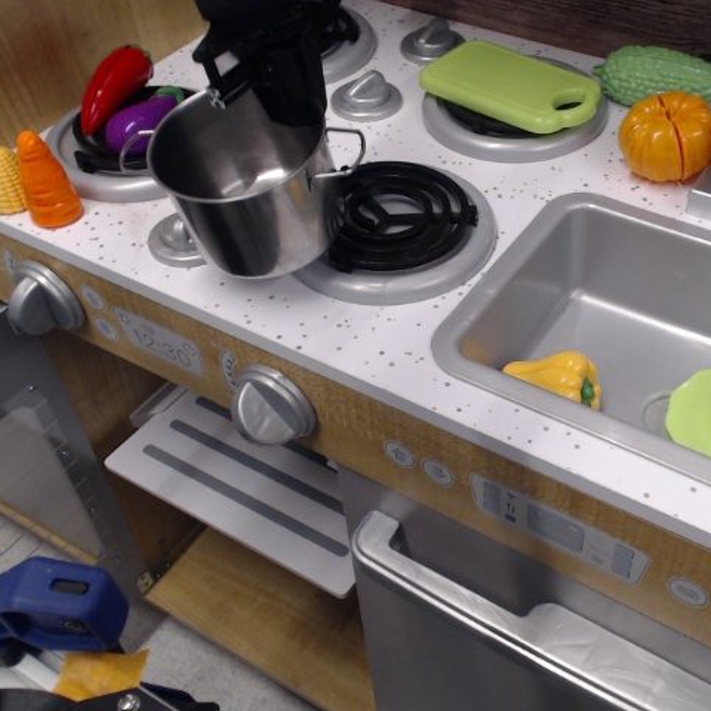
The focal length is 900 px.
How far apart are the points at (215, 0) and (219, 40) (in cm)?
2.4
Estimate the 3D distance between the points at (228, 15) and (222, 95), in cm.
4.5
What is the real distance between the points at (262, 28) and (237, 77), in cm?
2.8
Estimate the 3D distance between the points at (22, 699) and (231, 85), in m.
0.312
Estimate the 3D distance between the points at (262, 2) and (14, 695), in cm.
34.0
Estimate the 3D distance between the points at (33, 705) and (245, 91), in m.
0.318
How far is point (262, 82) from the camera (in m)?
0.477
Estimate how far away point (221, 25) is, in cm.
47.0
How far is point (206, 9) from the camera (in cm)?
47.1
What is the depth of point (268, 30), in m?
0.463
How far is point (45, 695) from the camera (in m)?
0.257
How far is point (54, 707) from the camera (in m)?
0.255
